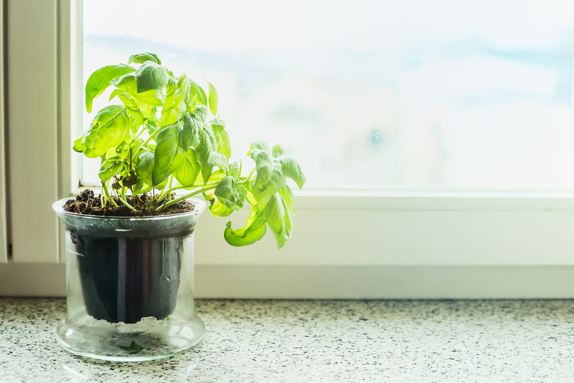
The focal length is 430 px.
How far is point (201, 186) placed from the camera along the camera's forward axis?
0.58 metres

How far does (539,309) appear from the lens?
79 cm

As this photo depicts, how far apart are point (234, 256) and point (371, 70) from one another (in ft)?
1.43

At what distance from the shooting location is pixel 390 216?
0.78m

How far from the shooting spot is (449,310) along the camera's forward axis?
2.56 feet

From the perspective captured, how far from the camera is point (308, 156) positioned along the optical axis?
82 cm

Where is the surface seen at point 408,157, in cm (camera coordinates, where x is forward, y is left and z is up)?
(83, -24, 7)

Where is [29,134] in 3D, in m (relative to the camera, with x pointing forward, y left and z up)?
(0.71, 0.43, 0.10)

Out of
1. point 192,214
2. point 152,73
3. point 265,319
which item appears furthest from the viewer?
point 265,319

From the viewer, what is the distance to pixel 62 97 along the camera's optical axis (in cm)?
70

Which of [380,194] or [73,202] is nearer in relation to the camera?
[73,202]

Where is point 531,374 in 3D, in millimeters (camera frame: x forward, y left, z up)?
(564, -320, -240)

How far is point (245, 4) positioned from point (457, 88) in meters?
0.43

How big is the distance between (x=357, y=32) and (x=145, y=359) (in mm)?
655

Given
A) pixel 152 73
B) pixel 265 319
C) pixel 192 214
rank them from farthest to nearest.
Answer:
pixel 265 319 > pixel 192 214 > pixel 152 73

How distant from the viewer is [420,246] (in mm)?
789

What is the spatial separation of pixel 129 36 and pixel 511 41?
28.2 inches

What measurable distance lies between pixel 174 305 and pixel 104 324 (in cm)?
11

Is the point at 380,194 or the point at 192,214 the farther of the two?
the point at 380,194

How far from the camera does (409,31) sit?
81 centimetres

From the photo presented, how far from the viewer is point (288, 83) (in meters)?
0.80

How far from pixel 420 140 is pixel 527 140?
0.21 meters

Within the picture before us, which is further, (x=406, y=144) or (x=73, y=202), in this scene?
(x=406, y=144)
